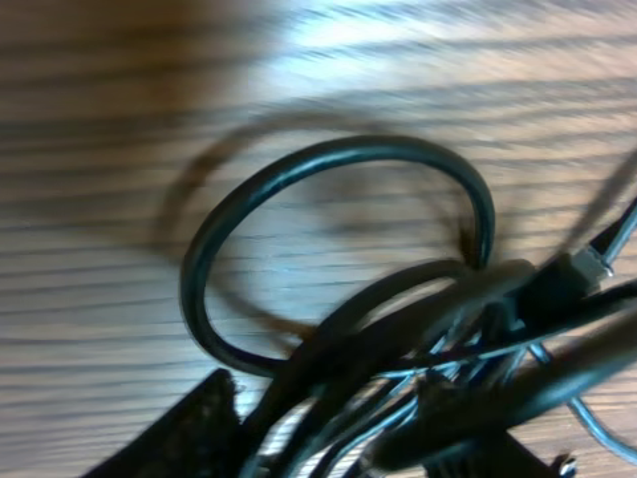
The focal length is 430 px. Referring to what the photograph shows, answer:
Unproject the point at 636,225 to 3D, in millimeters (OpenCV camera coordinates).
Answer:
(97, -4, 127)

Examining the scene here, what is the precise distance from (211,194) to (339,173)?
0.030 meters

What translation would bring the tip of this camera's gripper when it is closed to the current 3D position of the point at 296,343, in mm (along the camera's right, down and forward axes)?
(-9, -4, 30)

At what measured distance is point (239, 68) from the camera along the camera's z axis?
3.41 inches

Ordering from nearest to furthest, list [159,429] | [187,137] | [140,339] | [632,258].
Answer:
[159,429] < [187,137] < [140,339] < [632,258]

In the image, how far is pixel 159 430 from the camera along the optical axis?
0.067m

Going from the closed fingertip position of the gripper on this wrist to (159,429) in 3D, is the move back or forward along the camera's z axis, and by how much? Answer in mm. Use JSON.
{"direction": "back", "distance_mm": 28}

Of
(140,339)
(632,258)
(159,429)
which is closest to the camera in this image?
(159,429)

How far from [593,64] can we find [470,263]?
0.192 ft

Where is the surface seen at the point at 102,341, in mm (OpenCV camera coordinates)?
(-55, 26, 112)

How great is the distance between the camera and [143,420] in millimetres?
128

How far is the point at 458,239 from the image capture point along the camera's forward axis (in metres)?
0.118

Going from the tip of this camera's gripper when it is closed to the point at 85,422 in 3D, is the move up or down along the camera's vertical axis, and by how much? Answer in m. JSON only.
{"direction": "down", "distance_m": 0.018}

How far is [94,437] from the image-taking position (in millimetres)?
127

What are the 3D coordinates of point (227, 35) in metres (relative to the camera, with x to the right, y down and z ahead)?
(-0.017, -0.039, 0.083)

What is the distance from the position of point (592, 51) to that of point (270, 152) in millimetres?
80

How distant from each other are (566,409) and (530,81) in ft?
0.466

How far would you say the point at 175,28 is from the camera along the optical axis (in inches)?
3.18

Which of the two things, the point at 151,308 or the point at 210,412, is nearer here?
the point at 210,412

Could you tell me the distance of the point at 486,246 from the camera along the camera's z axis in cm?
11.9

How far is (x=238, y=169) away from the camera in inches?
3.81

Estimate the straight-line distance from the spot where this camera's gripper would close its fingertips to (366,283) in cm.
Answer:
3.4

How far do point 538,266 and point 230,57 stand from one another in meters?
0.106

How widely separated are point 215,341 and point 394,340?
0.153ft

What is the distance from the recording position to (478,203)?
0.366 feet

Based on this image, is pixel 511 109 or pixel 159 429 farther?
pixel 511 109
